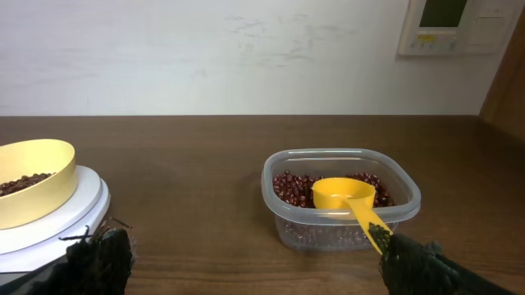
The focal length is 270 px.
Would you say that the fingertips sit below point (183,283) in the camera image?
No.
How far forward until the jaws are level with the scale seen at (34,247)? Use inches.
Something like 4.9 inches.
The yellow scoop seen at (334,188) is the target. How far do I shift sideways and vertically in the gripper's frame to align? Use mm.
Shift 86 millimeters right and 104 millimeters down.
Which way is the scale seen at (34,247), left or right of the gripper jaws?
The answer is left.
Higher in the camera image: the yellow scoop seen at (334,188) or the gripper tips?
The yellow scoop seen at (334,188) is higher in the camera image.
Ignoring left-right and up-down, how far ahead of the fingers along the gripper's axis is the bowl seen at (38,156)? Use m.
About 0.224 meters, forward only.
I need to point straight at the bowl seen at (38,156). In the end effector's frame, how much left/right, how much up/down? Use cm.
It's 28.1 centimeters left and 7.7 centimeters down in the gripper's frame.
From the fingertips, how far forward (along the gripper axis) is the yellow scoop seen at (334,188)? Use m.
The yellow scoop seen at (334,188): 0.194 meters.
